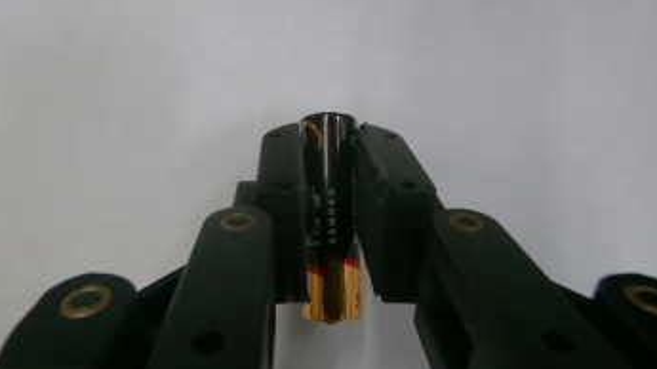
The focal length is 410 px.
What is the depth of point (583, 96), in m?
0.133
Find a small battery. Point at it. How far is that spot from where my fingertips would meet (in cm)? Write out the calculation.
Where the fingertips would meet: at (322, 180), depth: about 10.8 cm
Small battery: at (330, 307), depth: about 10.0 cm
Ahead = object depth - fingertip depth = 10.0 - 10.8 = -0.8 cm
Right of the fingertips: about 0.2 cm
Down from the fingertips: about 3.1 cm
Distance = sqrt(ahead^2 + right^2 + down^2) = sqrt((-0.8)^2 + 0.2^2 + 3.1^2) = 3.2 cm
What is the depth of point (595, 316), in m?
0.064
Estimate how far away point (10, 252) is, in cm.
11.7
